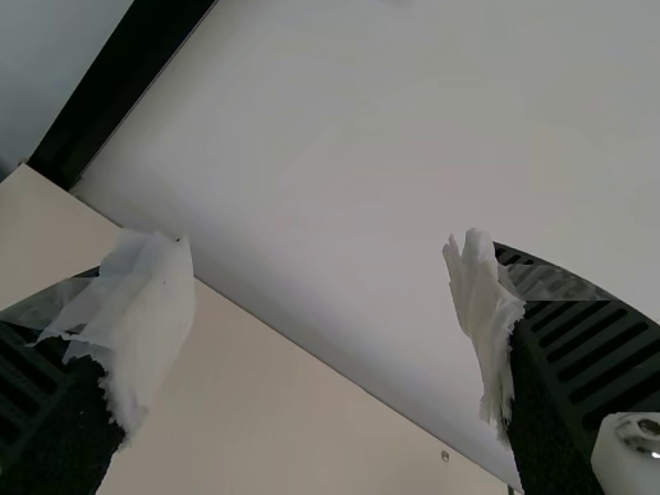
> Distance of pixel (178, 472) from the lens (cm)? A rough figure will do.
Pixel (178, 472) appears at a camera distance of 43 centimeters.
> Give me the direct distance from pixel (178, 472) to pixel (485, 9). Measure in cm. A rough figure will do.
A string stretched from pixel (178, 472) to pixel (485, 9) would measure 45 centimeters.
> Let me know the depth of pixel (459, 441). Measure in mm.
Measured from the camera, pixel (459, 441) is 738 millimeters away.
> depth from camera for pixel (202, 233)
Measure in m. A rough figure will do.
Relative to the camera, pixel (202, 233) sits at a depth of 0.55 meters.
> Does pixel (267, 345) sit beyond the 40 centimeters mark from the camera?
yep
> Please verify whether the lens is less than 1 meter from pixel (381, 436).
yep
